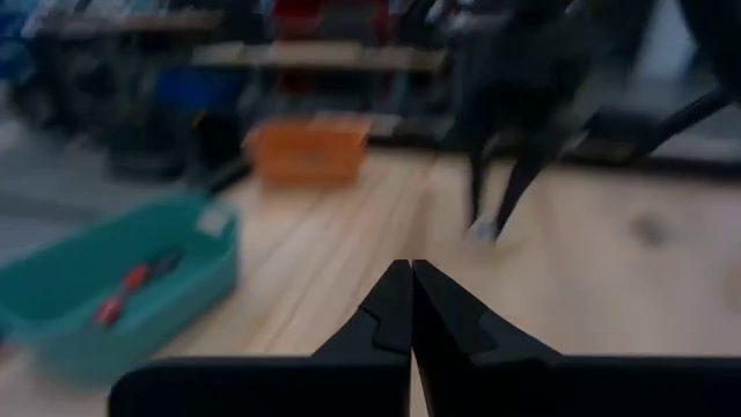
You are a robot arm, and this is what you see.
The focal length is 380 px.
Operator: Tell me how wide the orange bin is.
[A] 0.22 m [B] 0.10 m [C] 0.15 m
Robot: [C] 0.15 m
